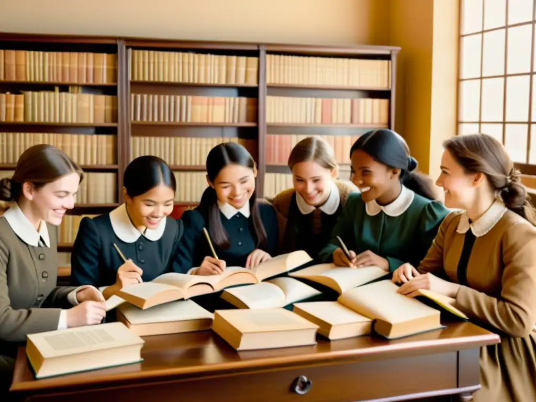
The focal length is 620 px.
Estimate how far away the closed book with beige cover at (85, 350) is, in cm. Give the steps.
Edge pixels: (27, 357), (143, 340)
True size ≈ 25.1 cm
Size in the image = √((143 - 27)² + (357 - 340)²) = 117 px
Distance = focal length · true size / size in the image = 620 · 25.1 / 117 = 133.0 cm
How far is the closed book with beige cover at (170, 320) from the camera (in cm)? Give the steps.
Edge pixels: (116, 319), (213, 315)
True size ≈ 24.7 cm
Size in the image = √((213 - 116)² + (319 - 315)²) = 97 px
Distance = focal length · true size / size in the image = 620 · 24.7 / 97 = 157.9 cm
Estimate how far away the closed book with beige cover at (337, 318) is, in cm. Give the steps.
Edge pixels: (297, 303), (361, 335)
True size ≈ 17.8 cm
Size in the image = √((361 - 297)² + (335 - 303)²) = 72 px
Distance = focal length · true size / size in the image = 620 · 17.8 / 72 = 153.3 cm
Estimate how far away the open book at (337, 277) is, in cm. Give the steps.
Edge pixels: (289, 273), (378, 278)
True size ≈ 28.2 cm
Size in the image = √((378 - 289)² + (278 - 273)²) = 89 px
Distance = focal length · true size / size in the image = 620 · 28.2 / 89 = 196.4 cm
